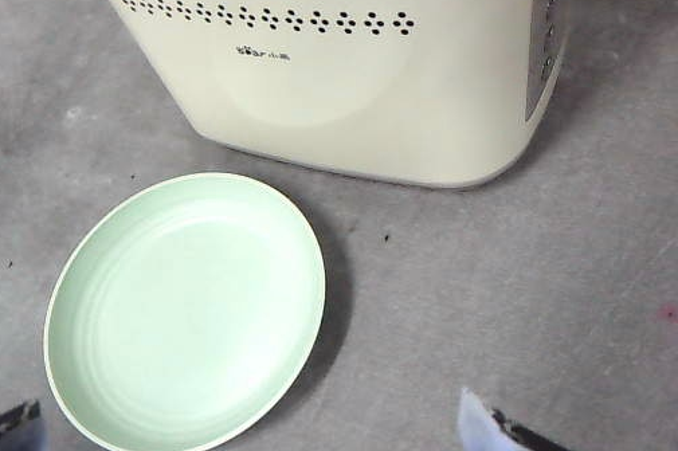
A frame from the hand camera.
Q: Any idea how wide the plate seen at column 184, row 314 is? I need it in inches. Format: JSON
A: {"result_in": 7.9}
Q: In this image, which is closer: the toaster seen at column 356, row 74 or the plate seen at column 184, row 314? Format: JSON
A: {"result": "toaster"}
